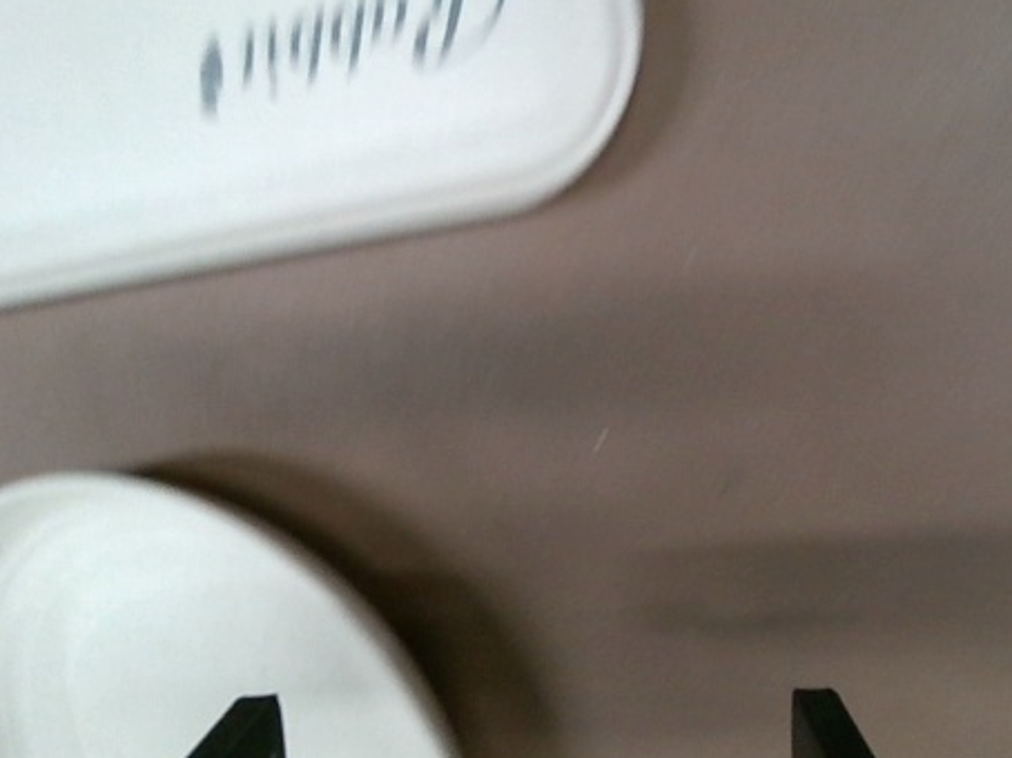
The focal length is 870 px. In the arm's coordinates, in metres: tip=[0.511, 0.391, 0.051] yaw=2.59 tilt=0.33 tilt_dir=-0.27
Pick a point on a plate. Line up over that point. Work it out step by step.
Plate: pixel (88, 618)
Going straight down, the gripper lands at: (615, 594)
Offset right in the picture ~ -0.165 m
Offset up in the picture ~ -0.026 m
Picture right, in the arm's axes = (cos(yaw), sin(yaw)) = (cos(2.59), sin(2.59)) = (-0.852, 0.524)
Picture up, in the arm's axes = (-sin(yaw), cos(yaw)) = (-0.524, -0.852)
Move = offset right * picture right + offset up * picture up = -0.165 * (-0.852, 0.524) + (-0.026) * (-0.524, -0.852) = (0.154, -0.064) m
New position = tip + move = (0.511, 0.391) + (0.154, -0.064) = (0.665, 0.327) m
Distance to move = sqrt(0.154**2 + (-0.064)**2) = 0.167 m
Lined up already (within 0.02 m)? 0.167 >= 0.02, so no
